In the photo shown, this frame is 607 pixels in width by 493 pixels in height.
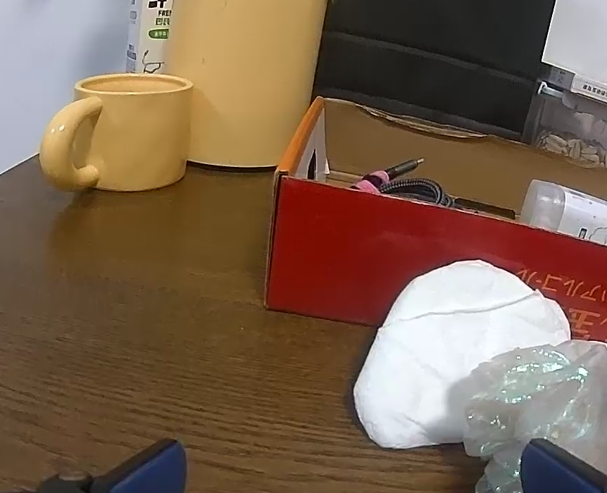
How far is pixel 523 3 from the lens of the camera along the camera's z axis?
483 millimetres

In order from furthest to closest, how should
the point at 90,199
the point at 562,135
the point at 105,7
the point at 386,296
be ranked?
the point at 105,7 > the point at 562,135 > the point at 90,199 > the point at 386,296

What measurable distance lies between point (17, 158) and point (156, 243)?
0.625m

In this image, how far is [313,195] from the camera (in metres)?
0.230

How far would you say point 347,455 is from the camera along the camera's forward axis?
18.3 centimetres

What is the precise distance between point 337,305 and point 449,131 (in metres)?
0.242

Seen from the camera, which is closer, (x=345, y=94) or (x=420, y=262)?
(x=420, y=262)

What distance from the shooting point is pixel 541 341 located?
0.214m

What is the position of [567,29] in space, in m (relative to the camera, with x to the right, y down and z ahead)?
(0.332, -0.295, 0.584)

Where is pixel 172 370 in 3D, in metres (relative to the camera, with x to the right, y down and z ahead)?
(-0.056, 0.051, 0.214)

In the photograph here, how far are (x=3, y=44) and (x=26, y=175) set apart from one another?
0.477 meters

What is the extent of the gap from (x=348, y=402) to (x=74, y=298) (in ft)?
0.486

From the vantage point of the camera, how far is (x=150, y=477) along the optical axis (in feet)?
0.366

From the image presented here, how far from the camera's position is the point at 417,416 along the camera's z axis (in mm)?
188

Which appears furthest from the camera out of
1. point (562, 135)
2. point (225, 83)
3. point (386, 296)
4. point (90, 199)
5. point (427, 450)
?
point (562, 135)

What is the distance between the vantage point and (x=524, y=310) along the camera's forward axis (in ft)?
0.722

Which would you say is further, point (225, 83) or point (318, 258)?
point (225, 83)

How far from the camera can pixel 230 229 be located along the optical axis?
34.6 centimetres

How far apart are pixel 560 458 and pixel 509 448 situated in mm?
45

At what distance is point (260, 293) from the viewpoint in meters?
0.279

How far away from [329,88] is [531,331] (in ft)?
1.353

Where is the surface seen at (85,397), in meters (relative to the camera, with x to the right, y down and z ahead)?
(-0.088, 0.057, 0.191)

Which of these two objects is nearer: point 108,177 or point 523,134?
point 108,177
